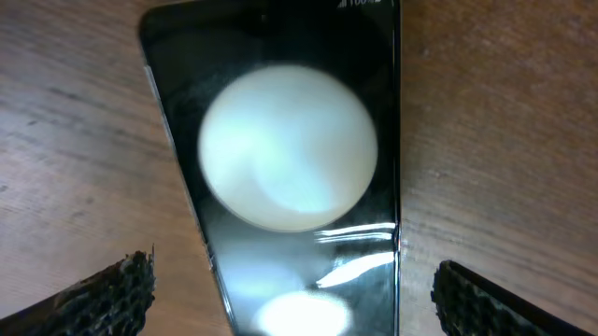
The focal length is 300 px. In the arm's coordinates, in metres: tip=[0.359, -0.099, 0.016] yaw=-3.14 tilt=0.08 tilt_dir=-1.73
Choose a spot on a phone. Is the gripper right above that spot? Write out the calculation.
Phone: at (308, 281)
Going straight down, the gripper lands at: (296, 236)
Gap right in the picture: about 0.005 m
Gap up in the picture: about -0.022 m
Picture right, in the arm's axes = (cos(yaw), sin(yaw)) = (cos(-3.14), sin(-3.14)) = (-1.000, -0.002)
Picture up, in the arm's axes = (-sin(yaw), cos(yaw)) = (0.002, -1.000)
Move = gap right * picture right + gap up * picture up = 0.005 * (-1.000, -0.002) + (-0.022) * (0.002, -1.000) = (-0.005, 0.022) m
Goal = tip + move = (0.359, -0.099) + (-0.005, 0.022) = (0.354, -0.077) m
Distance to move = sqrt((-0.005)^2 + 0.022^2) = 0.023 m
Lined up (within 0.02 m)? 0.023 >= 0.02, so no
